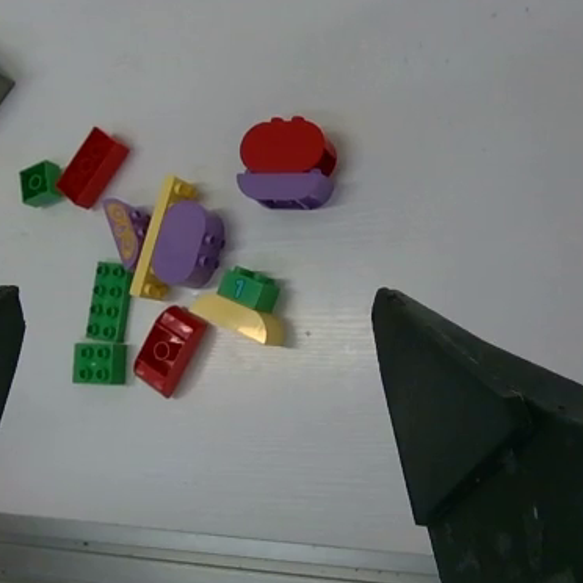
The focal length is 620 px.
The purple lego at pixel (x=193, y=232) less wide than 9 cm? yes
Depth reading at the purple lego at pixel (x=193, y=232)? Roughly 45.1 cm from the viewpoint.
